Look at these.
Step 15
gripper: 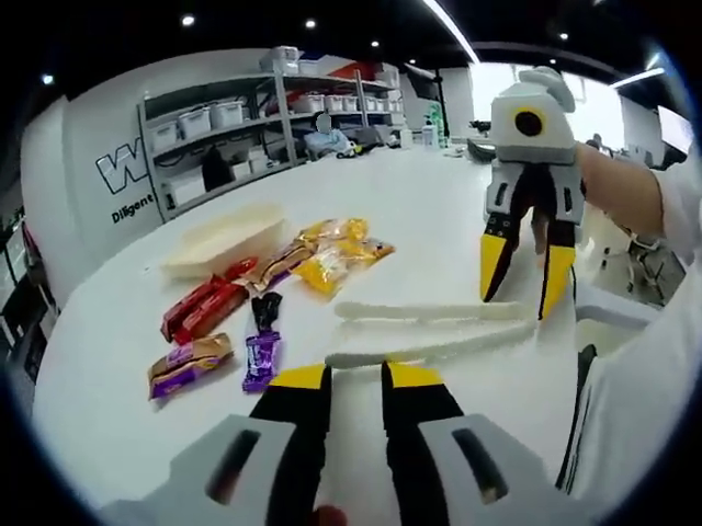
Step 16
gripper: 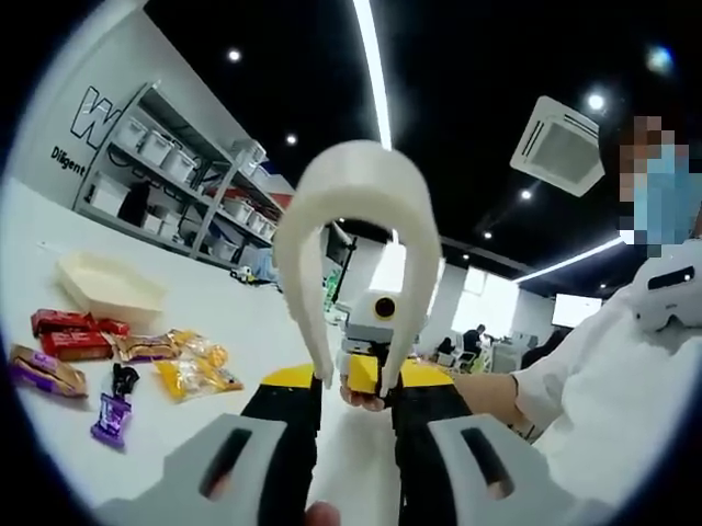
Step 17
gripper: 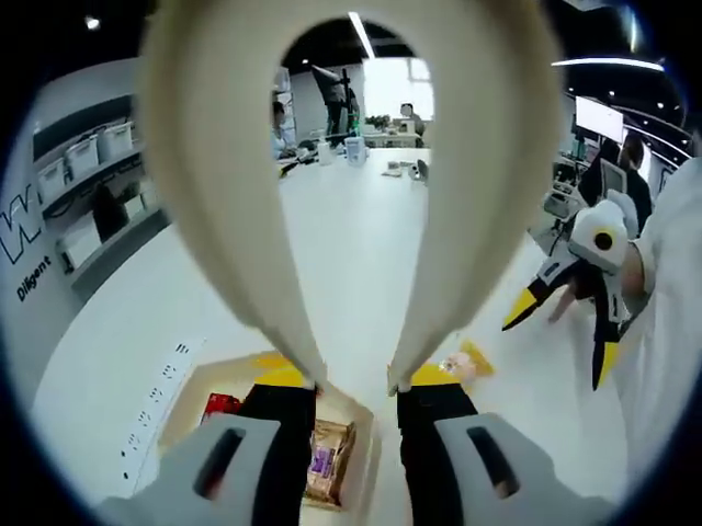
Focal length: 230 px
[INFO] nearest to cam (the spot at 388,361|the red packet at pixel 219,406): red packet at pixel 219,406
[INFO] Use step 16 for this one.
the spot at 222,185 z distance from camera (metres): 2.130
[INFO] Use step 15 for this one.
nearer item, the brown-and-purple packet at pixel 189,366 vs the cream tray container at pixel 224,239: brown-and-purple packet
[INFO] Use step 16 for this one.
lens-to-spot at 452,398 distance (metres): 0.073
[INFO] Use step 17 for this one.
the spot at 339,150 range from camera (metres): 1.329
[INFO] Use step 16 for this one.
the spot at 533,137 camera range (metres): 1.283
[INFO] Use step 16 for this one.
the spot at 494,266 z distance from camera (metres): 4.802
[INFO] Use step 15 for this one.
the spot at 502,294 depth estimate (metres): 0.158
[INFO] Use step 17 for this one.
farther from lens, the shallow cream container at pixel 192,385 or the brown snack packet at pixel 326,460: shallow cream container
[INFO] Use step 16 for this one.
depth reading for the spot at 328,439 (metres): 0.179
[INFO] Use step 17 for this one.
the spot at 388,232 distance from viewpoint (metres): 0.453
